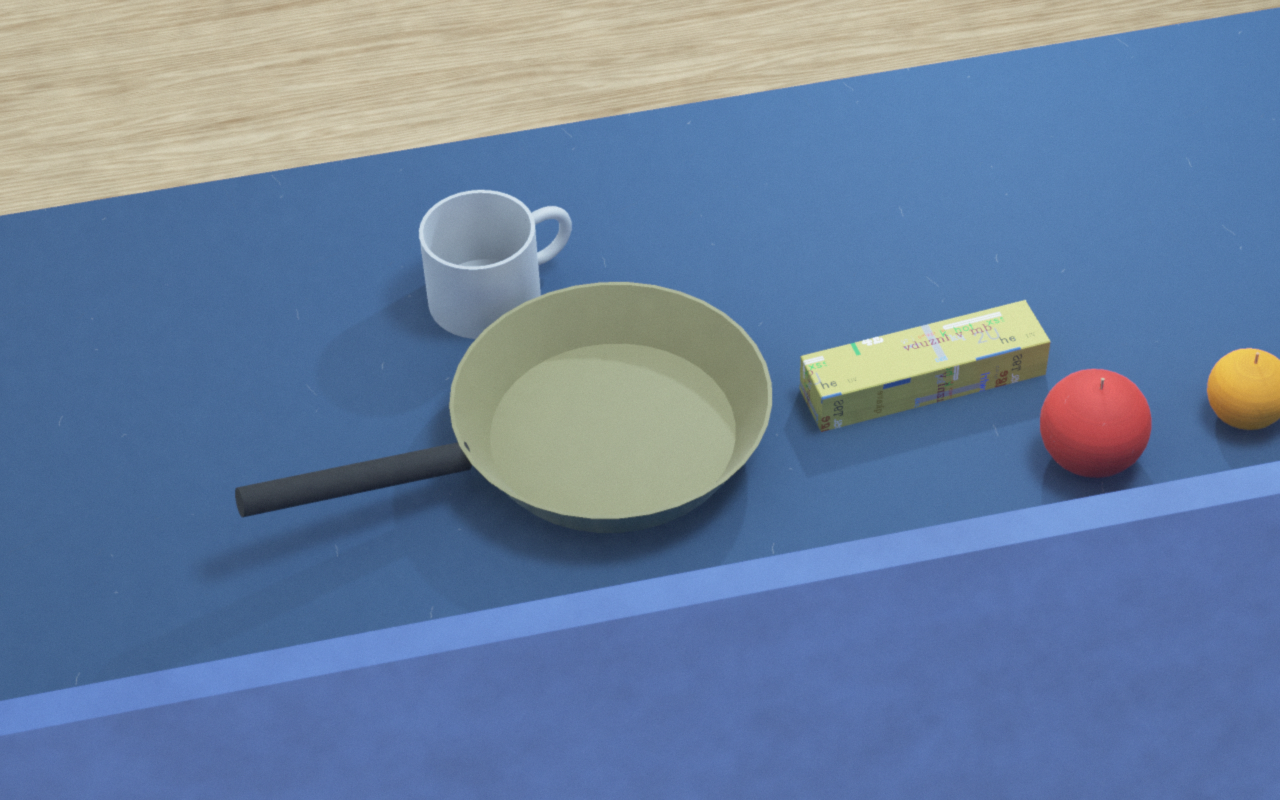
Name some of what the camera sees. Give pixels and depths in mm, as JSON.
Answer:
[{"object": "box", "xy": [923, 365], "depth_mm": 1782}, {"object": "mug", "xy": [483, 242], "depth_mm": 1910}]

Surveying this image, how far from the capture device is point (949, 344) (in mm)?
1796

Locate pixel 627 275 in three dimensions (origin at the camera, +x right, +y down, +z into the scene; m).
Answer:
(-0.010, -0.100, 1.911)

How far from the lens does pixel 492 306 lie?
6.045ft

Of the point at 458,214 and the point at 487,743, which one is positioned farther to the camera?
the point at 458,214

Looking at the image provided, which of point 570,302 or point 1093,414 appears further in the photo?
point 570,302

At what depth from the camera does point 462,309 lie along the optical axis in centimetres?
184.6

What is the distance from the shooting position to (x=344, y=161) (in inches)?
79.36

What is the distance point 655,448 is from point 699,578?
0.63 metres

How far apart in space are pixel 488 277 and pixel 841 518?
13.04 inches

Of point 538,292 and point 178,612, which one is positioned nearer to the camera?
point 178,612

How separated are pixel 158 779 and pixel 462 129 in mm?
2006

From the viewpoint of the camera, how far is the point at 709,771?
1247 millimetres

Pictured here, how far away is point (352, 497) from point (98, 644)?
21.4 centimetres

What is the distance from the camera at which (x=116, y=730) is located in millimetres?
1115

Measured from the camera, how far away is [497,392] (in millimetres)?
1814

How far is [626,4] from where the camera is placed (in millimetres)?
3251

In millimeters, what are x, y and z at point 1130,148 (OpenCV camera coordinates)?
(413, -212, 1998)
